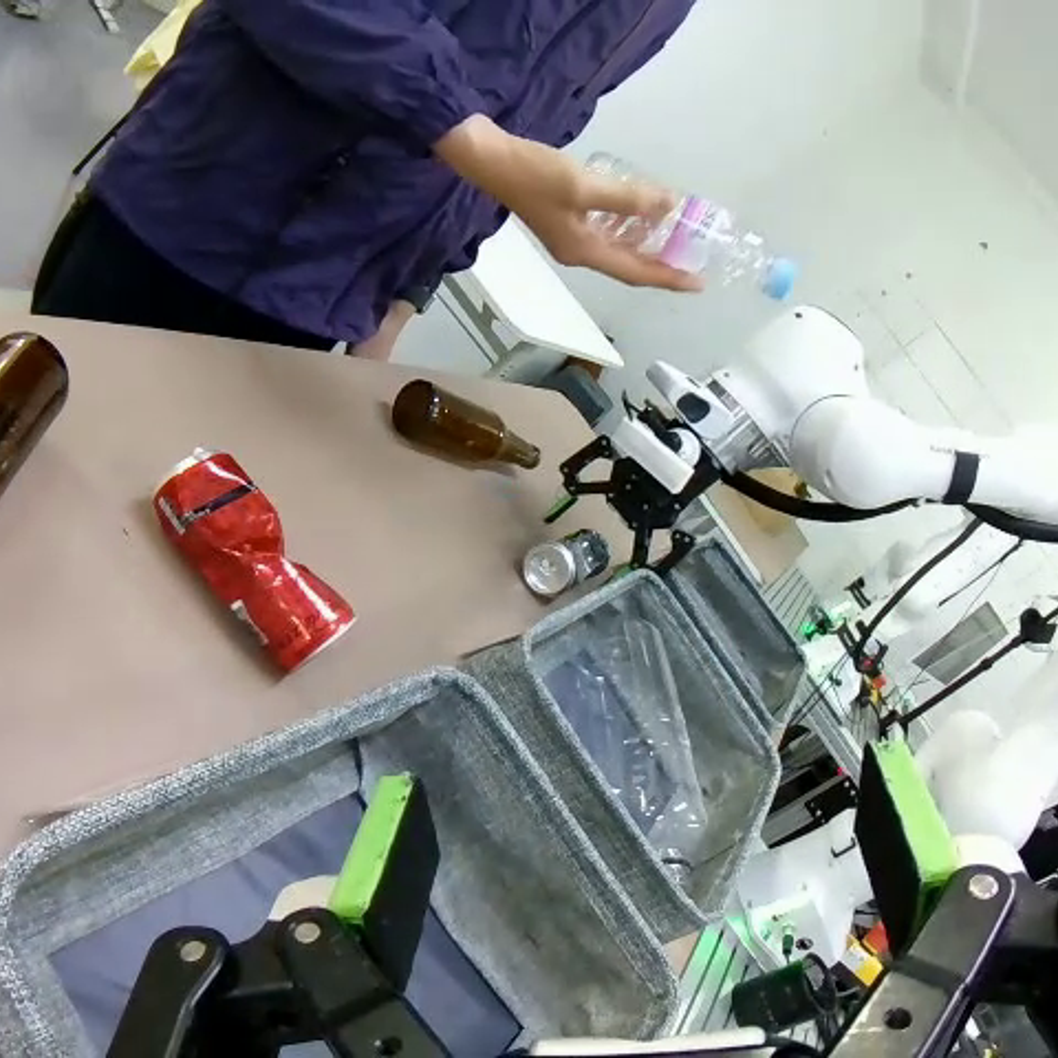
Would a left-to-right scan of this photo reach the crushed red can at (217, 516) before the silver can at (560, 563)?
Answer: yes
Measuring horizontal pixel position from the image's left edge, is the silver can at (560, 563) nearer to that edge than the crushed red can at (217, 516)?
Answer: no
